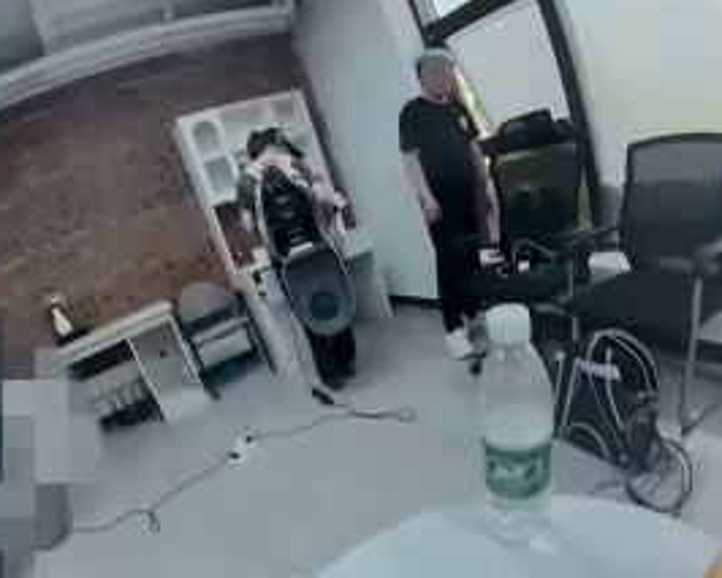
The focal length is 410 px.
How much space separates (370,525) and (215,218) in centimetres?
242.7

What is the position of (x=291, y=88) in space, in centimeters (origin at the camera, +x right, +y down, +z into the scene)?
(-53.5, -175.0, 349.8)

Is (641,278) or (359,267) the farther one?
(359,267)

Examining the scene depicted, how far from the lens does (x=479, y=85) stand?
2729 mm

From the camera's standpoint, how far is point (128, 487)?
1754 millimetres

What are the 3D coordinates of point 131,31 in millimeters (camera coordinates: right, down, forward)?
(-1426, -1843, 2411)

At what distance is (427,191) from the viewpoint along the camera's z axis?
7.322 ft

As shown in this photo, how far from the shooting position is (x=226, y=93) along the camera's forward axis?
3211mm

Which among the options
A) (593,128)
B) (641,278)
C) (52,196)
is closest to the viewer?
(641,278)

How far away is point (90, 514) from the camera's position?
1574 mm

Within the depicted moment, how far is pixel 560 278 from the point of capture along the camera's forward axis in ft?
5.816

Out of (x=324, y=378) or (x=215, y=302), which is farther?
(x=215, y=302)

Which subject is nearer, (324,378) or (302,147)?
(324,378)

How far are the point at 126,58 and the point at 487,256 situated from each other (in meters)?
2.852

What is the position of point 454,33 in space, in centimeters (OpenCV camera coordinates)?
(65.2, -168.3, 266.5)

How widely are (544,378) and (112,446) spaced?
2.881 metres

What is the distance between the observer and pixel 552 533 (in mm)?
345

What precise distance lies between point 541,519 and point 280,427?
6.110 feet

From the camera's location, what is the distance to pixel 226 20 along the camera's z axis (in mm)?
2789

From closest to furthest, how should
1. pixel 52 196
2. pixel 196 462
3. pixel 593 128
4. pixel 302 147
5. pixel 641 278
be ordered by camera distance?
pixel 641 278 < pixel 196 462 < pixel 593 128 < pixel 52 196 < pixel 302 147

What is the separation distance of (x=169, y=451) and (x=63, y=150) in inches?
91.84

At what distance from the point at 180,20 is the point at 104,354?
2465mm

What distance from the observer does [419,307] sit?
3.390m
